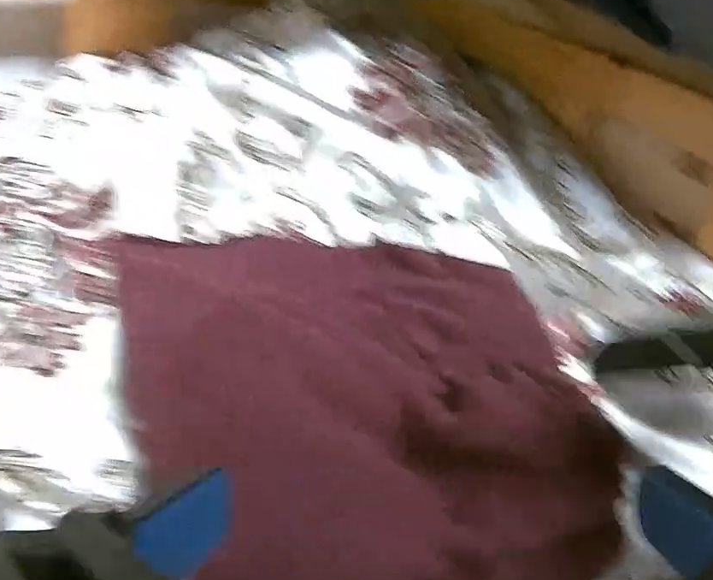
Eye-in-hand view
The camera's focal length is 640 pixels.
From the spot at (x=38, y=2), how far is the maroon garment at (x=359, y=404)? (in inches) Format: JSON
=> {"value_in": 20}
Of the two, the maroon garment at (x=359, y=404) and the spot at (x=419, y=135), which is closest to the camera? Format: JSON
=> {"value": "maroon garment at (x=359, y=404)"}
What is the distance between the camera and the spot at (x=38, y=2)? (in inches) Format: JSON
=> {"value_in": 21}
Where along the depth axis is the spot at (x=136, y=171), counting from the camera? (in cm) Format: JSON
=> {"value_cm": 43}
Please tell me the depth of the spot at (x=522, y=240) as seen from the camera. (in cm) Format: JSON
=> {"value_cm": 49}
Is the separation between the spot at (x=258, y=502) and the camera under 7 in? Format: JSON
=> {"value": false}
